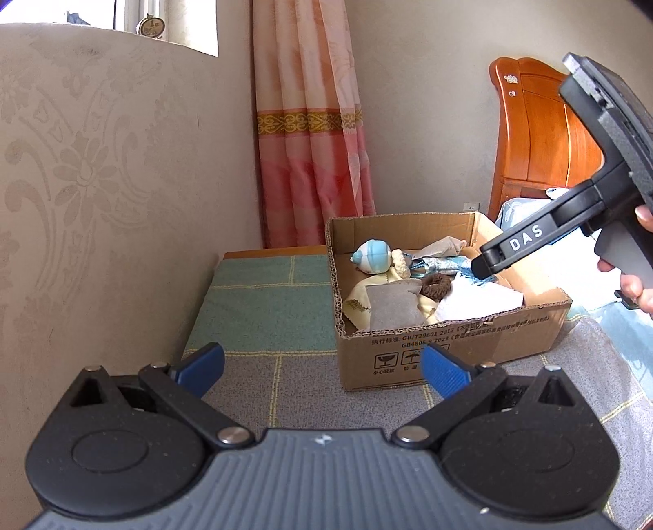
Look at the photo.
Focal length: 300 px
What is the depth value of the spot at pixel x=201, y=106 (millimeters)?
Approximately 401 mm.

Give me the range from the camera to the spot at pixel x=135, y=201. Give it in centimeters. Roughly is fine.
Approximately 26 cm.

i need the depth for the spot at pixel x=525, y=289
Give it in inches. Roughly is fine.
Approximately 13 in.

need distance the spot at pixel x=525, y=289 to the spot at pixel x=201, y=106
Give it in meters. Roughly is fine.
Approximately 0.54 m.

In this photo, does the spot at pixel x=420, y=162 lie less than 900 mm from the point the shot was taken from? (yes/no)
No.

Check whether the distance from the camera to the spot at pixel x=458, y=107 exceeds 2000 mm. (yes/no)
No.

